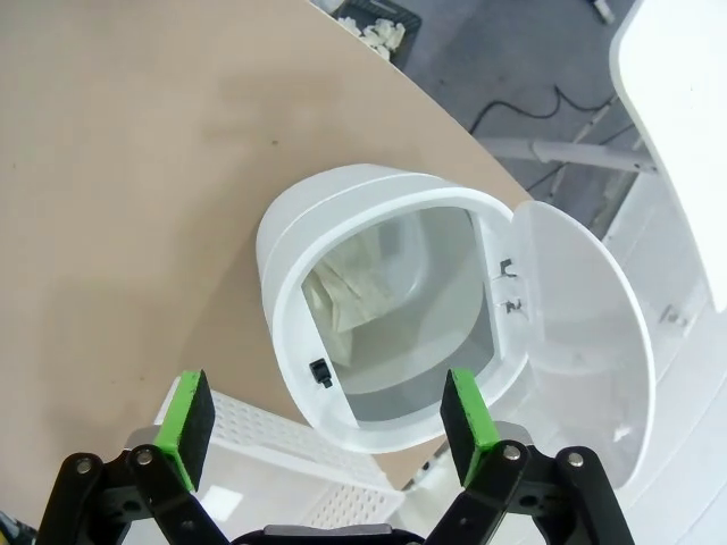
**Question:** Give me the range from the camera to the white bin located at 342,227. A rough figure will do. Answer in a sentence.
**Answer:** From where the picture was taken, the white bin located at 342,227 is about 16 centimetres away.

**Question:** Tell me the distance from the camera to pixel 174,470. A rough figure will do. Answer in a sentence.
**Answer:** Relative to the camera, pixel 174,470 sits at a depth of 9 centimetres.

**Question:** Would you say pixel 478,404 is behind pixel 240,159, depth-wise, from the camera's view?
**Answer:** no

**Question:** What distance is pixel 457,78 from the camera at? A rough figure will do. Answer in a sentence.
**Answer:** From the look of it, pixel 457,78 is 116 centimetres from the camera.

